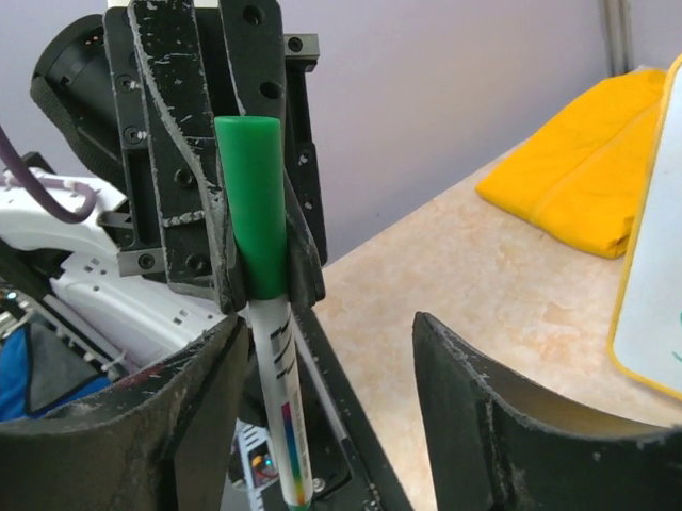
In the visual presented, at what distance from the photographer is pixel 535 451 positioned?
60mm

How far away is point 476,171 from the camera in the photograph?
842mm

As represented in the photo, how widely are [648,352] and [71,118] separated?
1.512 feet

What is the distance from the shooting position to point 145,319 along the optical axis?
455 mm

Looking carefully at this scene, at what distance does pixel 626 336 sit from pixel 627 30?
0.641m

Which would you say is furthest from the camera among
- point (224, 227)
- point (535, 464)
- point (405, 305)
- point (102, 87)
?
point (405, 305)

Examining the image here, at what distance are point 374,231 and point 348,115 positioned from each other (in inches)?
8.39

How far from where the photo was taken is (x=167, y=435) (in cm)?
7.8

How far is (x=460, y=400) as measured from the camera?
0.095 m

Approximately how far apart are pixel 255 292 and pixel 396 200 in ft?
2.399

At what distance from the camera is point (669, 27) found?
72.1 centimetres

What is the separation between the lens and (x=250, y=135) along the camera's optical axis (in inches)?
3.46

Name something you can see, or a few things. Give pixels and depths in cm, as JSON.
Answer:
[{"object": "white barrel", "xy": [280, 405], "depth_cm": 12.7}]

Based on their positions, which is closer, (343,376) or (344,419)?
(344,419)

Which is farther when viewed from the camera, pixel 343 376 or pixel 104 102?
pixel 343 376

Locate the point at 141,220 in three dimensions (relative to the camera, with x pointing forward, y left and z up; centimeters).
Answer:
(17.7, 7.7, 1.3)

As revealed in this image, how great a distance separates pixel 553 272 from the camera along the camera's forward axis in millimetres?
559

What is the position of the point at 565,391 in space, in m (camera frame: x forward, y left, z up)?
(0.449, -0.221, -0.134)
